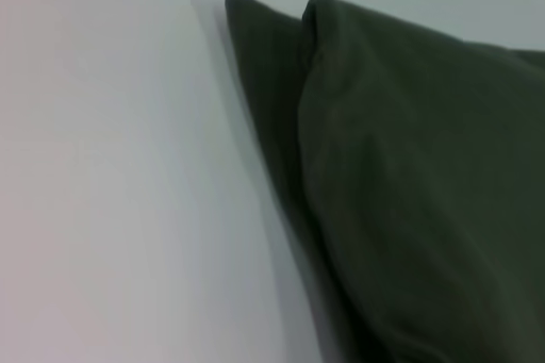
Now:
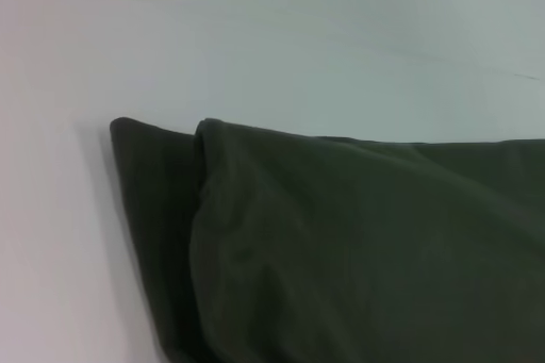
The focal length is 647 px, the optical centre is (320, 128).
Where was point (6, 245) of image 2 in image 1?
[139, 91]
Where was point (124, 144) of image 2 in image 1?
[238, 16]
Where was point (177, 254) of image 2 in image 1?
[288, 117]
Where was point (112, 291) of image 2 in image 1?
[231, 140]
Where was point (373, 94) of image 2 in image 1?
[469, 0]
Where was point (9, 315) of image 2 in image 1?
[144, 148]
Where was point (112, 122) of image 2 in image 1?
out of view
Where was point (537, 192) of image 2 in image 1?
out of view
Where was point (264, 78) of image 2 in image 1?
out of view
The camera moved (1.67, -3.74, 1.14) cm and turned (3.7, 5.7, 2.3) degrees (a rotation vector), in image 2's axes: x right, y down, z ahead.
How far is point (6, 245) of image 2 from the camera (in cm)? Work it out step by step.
Match in image 1: (139, 91)
Lens distortion: small
Corrected for the turn = (139, 91) rotated by (-3.7, -5.7, -2.3) degrees = (67, 141)
Parallax in y = 141 - 245 = -104 px
Pixels from centre = 141 - 128 = 13 px
Depth = (focal length * move down - pixels from centre * move ahead) / parallax = (647 * (-3.74) - 13 * 1.14) / (-104) = (-2419.78 - 14.82) / (-104) = -2434.6 / (-104) = 23.4 cm
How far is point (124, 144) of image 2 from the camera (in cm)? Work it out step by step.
Match in image 1: (238, 16)
Lens distortion: small
Corrected for the turn = (238, 16) rotated by (-3.7, -5.7, -2.3) degrees = (169, 62)
Parallax in y = 62 - 144 = -82 px
Pixels from centre = 62 - 128 = -66 px
Depth = (focal length * move down - pixels from centre * move ahead) / parallax = (647 * (-3.74) - (-66) * 1.14) / (-82) = (-2419.78 - (-75.24)) / (-82) = -2344.54 / (-82) = 28.6 cm
